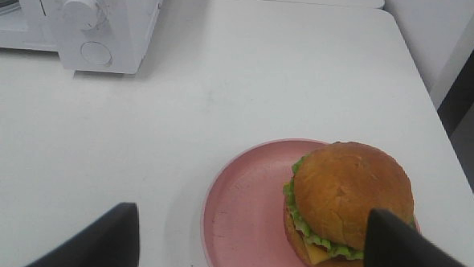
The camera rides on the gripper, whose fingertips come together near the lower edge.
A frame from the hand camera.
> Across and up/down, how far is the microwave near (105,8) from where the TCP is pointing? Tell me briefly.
0.164 m left and 0.043 m up.
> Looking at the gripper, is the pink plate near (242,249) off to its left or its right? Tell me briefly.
Hmm, left.
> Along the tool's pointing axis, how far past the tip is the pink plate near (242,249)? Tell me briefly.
Roughly 0.199 m.
